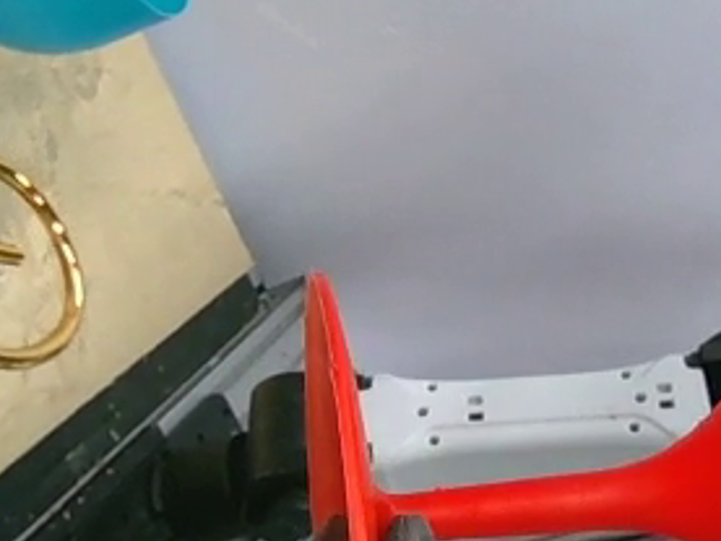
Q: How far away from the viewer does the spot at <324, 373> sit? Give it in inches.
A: About 6.1 inches.
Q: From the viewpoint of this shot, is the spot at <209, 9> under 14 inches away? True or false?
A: False
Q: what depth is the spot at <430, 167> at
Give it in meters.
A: I'd estimate 0.829 meters.
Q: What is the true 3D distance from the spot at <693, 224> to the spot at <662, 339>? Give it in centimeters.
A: That's roughly 10.2 centimeters.
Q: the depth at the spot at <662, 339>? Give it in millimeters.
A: 820 millimeters, roughly.
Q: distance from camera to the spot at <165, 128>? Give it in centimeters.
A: The spot at <165, 128> sits about 79.9 centimeters away.
